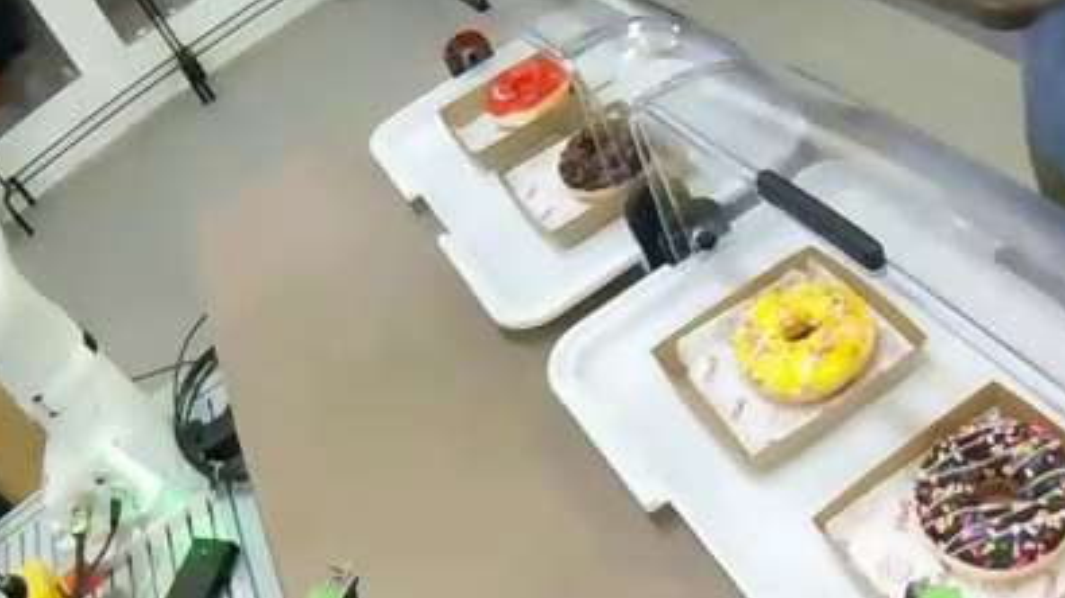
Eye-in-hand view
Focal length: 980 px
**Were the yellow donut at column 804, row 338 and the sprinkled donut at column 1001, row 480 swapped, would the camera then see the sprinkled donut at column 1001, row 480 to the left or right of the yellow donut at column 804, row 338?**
left

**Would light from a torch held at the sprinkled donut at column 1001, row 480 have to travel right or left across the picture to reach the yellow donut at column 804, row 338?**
left

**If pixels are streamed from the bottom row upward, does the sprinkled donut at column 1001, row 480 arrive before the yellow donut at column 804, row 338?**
yes

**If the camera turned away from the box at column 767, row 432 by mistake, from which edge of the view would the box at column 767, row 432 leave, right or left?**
right

